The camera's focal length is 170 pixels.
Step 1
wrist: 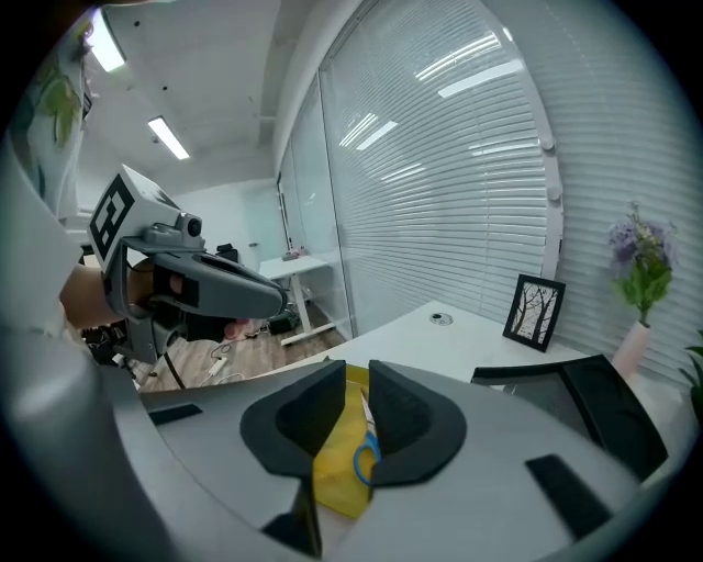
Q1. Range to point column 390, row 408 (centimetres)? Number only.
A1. 8.3

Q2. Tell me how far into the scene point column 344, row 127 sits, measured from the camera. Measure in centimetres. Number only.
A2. 77.8

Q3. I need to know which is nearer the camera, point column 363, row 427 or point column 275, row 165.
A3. point column 363, row 427

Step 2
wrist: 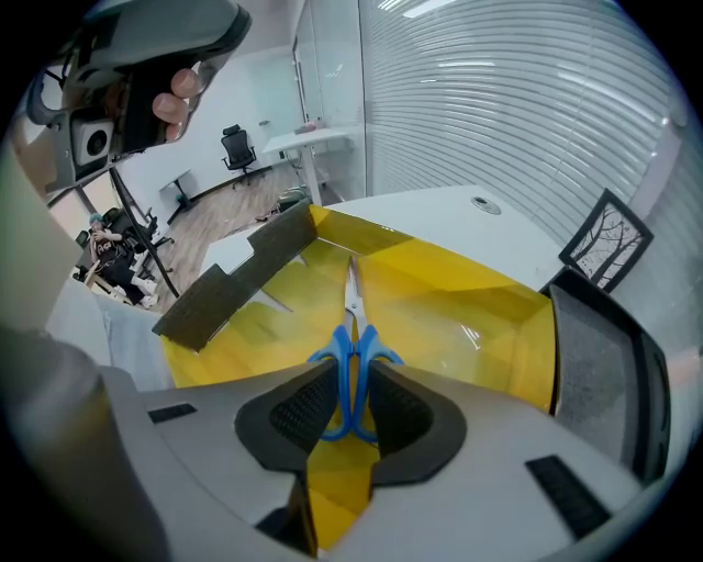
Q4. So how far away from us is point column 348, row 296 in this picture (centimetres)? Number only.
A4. 14.7

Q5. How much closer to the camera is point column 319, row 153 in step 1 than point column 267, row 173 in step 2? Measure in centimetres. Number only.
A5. 185.3

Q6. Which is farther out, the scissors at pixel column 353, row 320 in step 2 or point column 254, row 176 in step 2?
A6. point column 254, row 176 in step 2

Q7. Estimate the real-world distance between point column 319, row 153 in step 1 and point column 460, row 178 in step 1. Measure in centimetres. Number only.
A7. 119.6

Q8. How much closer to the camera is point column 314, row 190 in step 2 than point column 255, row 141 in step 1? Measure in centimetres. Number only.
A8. 159.8

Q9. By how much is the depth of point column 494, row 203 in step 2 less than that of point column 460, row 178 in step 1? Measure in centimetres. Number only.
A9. 10.6

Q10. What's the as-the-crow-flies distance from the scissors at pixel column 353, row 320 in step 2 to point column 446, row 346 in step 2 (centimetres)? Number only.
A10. 8.1

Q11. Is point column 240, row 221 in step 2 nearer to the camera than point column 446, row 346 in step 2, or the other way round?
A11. point column 446, row 346 in step 2

